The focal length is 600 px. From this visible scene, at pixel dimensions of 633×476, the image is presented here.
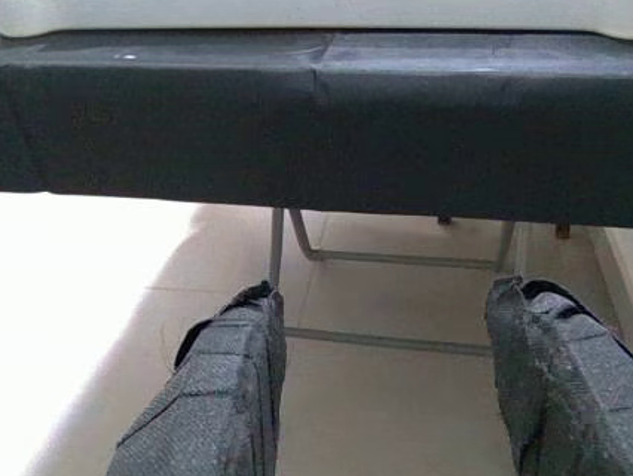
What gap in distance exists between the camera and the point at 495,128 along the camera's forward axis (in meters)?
0.392

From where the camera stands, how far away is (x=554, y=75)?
0.373 meters

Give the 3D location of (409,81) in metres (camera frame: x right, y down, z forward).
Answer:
(0.061, -0.101, 0.395)

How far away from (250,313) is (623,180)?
1.196ft

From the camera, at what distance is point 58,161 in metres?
0.510

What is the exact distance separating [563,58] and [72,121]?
1.195ft

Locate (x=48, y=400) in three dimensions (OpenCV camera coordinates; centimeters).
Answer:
(-48.6, 29.7, 113.0)

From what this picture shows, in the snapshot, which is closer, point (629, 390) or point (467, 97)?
point (629, 390)

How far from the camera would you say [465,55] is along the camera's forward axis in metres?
0.404

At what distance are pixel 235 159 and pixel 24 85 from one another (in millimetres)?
180

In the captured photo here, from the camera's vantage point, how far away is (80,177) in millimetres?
511

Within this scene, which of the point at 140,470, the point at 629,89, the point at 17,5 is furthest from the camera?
the point at 17,5

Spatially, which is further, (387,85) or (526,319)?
(387,85)

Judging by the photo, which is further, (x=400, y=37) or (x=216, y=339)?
(x=400, y=37)

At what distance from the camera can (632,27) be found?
1.352ft

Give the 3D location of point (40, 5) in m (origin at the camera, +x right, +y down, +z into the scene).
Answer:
(-0.223, -0.189, 0.506)

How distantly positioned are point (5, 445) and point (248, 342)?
1159 mm

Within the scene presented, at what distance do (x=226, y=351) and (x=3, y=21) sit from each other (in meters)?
0.543

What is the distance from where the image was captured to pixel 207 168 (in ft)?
1.545

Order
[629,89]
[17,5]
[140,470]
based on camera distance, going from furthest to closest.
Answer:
[17,5] → [629,89] → [140,470]

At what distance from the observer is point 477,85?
384 mm

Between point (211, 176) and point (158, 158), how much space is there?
4.5 cm

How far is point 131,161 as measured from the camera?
489 mm
